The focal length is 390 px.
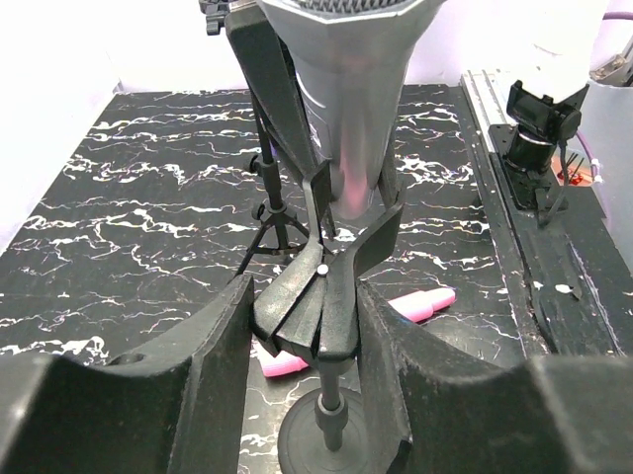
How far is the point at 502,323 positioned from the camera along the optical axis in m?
0.45

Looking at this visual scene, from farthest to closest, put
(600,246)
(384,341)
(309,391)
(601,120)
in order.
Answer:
(601,120)
(600,246)
(309,391)
(384,341)

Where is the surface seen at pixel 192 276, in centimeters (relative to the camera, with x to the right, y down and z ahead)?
(-15.6, 4.8, 51.7)

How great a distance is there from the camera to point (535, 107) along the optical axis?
1.663 feet

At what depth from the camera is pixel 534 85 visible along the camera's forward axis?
49.3 cm

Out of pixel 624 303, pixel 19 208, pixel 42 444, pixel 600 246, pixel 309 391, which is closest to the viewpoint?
pixel 42 444

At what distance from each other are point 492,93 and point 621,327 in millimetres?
491

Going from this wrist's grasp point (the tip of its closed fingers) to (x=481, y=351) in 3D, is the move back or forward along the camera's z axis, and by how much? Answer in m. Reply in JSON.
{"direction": "forward", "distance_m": 0.278}

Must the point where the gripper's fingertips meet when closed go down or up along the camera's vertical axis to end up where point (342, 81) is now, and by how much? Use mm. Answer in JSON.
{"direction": "up", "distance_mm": 68}

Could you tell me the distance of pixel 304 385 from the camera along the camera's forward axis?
41.6 centimetres

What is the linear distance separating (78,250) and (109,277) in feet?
0.27

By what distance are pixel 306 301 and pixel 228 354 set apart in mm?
58

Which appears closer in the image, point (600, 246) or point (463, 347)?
point (463, 347)

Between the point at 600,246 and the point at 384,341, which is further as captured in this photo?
the point at 600,246

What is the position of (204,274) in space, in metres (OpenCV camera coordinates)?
(-0.140, 0.045, 0.518)

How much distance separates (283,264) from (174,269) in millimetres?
149

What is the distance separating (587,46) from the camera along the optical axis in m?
0.44

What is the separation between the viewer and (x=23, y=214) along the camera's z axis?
1.988 ft

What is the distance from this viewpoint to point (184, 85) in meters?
0.85

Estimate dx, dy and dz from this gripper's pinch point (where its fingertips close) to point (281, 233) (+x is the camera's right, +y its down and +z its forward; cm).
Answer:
(-3.3, -2.7, 33.5)

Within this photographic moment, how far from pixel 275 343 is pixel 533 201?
1.908ft

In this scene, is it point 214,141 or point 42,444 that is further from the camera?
point 214,141

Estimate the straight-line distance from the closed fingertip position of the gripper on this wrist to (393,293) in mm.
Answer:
351

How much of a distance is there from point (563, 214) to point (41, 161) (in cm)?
82.4

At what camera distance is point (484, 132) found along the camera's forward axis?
66.9cm

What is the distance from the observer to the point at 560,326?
44.2cm

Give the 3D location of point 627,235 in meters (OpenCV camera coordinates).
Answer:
(0.427, -0.006, 0.513)
